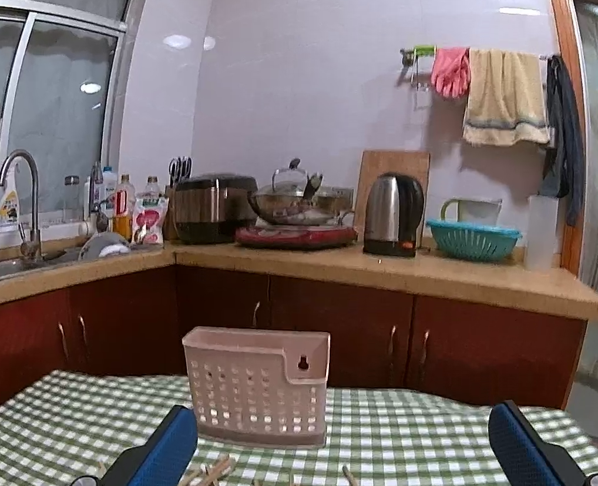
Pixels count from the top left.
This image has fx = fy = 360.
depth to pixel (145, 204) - 1.317 m.
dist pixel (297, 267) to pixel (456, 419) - 0.492 m.
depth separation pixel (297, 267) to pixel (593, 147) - 0.249 m.
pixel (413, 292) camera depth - 0.699 m.
